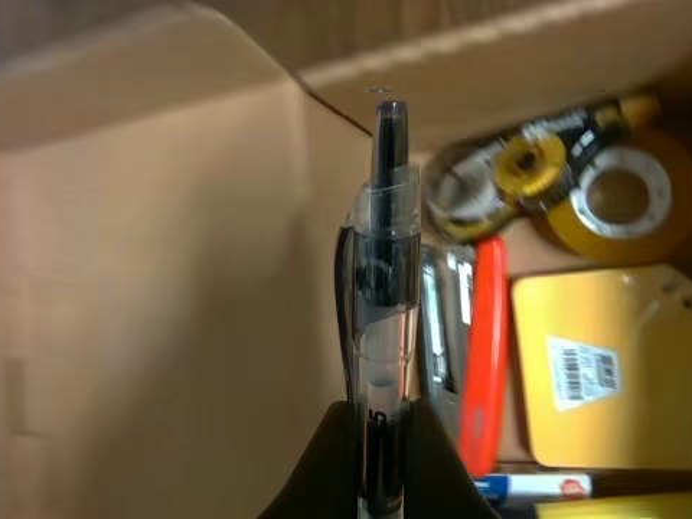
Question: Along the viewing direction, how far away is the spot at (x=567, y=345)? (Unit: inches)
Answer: About 7.2 inches

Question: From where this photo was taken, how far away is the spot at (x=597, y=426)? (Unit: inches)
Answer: About 7.0 inches

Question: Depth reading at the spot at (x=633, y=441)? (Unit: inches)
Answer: About 6.7 inches

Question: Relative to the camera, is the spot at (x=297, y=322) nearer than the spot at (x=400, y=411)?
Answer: No

